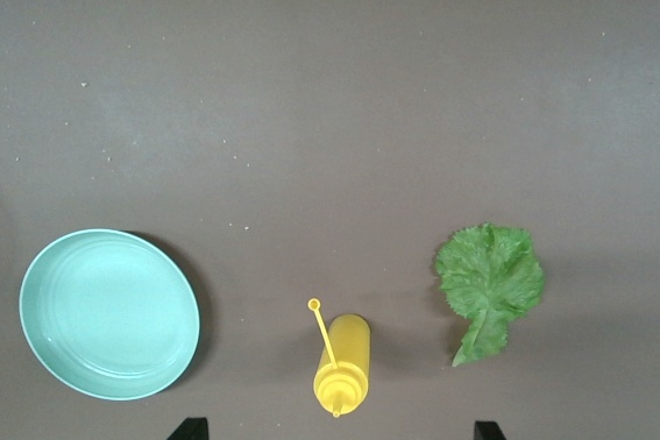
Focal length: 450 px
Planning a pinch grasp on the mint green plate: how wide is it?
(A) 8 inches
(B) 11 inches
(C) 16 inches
A
